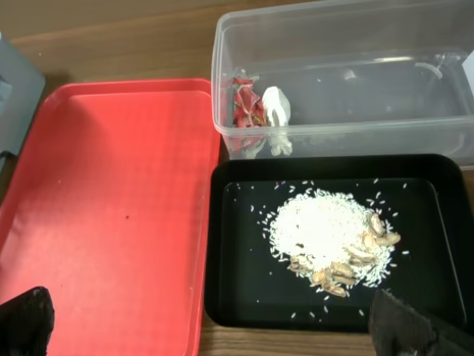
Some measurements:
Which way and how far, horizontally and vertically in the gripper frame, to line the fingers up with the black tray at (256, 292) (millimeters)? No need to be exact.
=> right 49 millimeters, then down 189 millimeters
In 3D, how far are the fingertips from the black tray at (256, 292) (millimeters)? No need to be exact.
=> 287 millimeters
